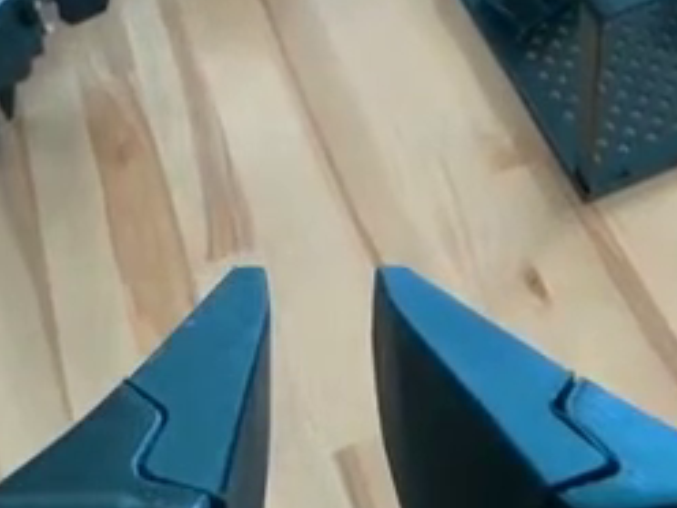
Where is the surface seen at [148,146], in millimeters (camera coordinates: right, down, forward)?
(-123, -70, 565)

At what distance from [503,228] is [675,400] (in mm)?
119

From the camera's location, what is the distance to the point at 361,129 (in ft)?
1.764

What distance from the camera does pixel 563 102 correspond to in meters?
0.513

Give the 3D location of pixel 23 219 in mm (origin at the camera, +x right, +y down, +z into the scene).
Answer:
(-204, -22, 560)

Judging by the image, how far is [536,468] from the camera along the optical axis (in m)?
0.067

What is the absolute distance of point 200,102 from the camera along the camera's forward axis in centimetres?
57.4

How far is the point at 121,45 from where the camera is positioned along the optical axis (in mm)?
612

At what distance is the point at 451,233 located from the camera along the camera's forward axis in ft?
1.626

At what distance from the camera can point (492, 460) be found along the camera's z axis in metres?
0.075

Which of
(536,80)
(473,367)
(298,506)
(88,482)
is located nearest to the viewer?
(88,482)

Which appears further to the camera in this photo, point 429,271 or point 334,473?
point 429,271

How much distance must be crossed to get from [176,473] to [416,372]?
0.116 feet

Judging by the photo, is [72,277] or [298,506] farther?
[72,277]

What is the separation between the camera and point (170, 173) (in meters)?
0.552

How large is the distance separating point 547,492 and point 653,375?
402 mm

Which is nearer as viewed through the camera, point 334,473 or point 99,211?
point 334,473

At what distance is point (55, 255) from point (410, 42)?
0.259 metres

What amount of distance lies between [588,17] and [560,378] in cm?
31.4

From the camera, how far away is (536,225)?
1.602 ft

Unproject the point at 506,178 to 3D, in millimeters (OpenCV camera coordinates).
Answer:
(92, -43, 504)

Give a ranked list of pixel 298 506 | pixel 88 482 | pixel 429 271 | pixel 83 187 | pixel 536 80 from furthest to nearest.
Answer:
pixel 83 187 > pixel 536 80 > pixel 429 271 > pixel 298 506 > pixel 88 482

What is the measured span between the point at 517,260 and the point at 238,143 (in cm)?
18.6
